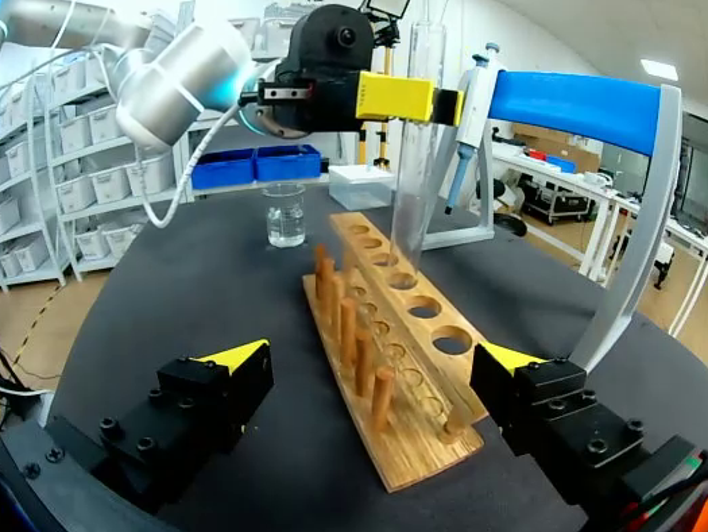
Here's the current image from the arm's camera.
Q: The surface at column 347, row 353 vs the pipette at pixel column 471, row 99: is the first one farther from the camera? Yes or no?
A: No.
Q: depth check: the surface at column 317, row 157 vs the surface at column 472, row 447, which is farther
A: The surface at column 317, row 157.
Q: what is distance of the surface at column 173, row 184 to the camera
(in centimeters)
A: Approx. 166.4 cm.
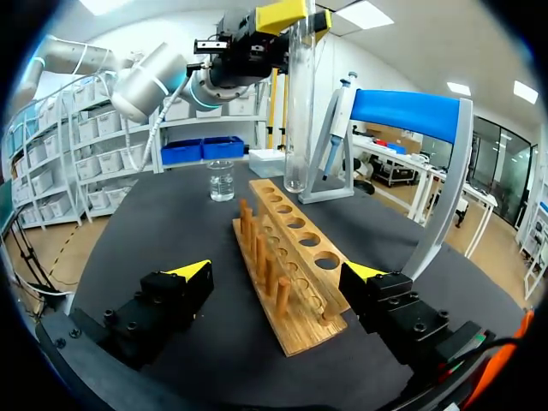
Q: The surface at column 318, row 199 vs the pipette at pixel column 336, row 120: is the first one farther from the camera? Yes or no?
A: Yes.
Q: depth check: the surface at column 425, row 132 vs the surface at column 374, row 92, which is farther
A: The surface at column 374, row 92.
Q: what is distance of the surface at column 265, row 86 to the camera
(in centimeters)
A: Approx. 178.7 cm.
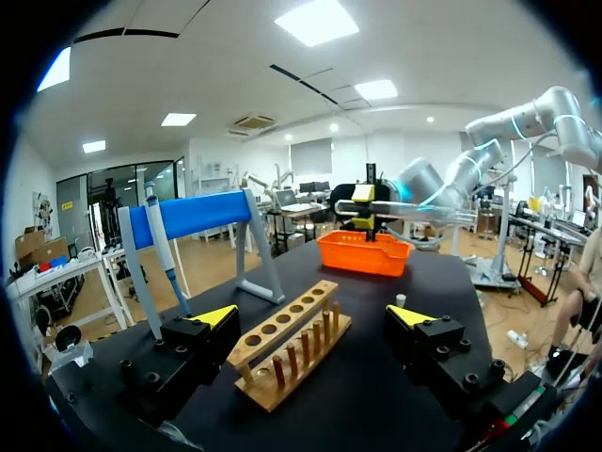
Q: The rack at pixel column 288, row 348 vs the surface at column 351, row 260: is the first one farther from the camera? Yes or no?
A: No.
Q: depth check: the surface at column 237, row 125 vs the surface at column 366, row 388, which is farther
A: The surface at column 237, row 125.
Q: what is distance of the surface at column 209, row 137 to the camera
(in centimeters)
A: Approx. 412.2 cm.
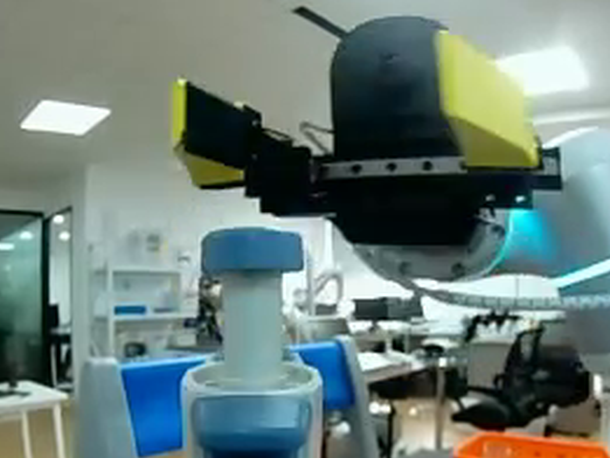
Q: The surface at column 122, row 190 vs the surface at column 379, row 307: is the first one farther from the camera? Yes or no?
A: No.
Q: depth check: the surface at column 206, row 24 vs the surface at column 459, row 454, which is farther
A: The surface at column 206, row 24.
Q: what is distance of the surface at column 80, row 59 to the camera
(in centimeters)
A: Approx. 284.7 cm.
